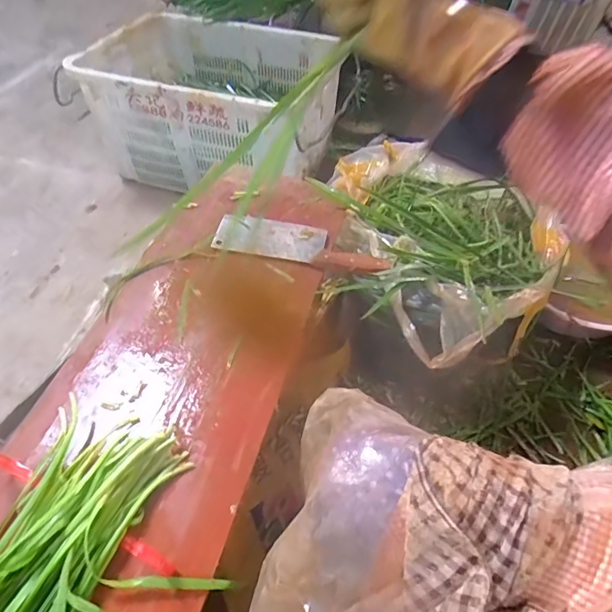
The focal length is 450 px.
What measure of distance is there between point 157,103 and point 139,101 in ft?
0.193

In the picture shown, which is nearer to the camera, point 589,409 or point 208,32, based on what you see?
point 589,409

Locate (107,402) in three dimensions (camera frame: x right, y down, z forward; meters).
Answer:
(-0.237, 0.115, 0.539)

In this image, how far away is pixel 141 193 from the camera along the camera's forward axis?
4.716ft

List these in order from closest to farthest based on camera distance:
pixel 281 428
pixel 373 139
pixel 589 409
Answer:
pixel 281 428 → pixel 589 409 → pixel 373 139

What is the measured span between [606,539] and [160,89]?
1209 millimetres

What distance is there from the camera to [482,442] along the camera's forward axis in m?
0.875

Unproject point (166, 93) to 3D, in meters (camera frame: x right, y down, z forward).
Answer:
(-0.341, -0.519, 1.122)

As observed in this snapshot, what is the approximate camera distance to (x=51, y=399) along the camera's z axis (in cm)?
54.5

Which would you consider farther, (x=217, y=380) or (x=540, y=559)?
(x=217, y=380)

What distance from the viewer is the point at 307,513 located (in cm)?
38.7

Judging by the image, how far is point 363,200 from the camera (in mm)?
930

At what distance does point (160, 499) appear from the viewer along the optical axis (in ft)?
1.547

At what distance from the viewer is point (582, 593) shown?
0.354m

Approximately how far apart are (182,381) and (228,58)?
1.262 meters

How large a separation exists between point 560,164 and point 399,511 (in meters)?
0.304

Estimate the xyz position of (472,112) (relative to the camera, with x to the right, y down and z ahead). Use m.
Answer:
(0.145, -0.168, 0.393)

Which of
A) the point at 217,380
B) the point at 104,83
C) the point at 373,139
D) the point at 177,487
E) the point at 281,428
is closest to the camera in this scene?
the point at 177,487

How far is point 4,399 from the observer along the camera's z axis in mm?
958

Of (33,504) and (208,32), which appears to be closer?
(33,504)

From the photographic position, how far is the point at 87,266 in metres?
1.203

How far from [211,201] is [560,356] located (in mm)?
830

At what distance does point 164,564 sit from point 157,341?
268mm
